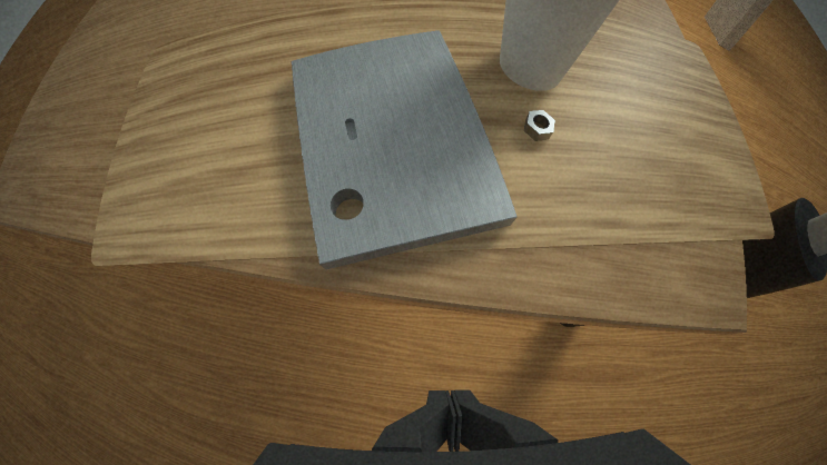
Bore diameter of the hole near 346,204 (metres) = 0.02
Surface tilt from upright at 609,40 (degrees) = 90
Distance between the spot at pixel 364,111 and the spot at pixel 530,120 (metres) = 0.11
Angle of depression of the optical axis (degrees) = 73
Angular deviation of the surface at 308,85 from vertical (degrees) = 90
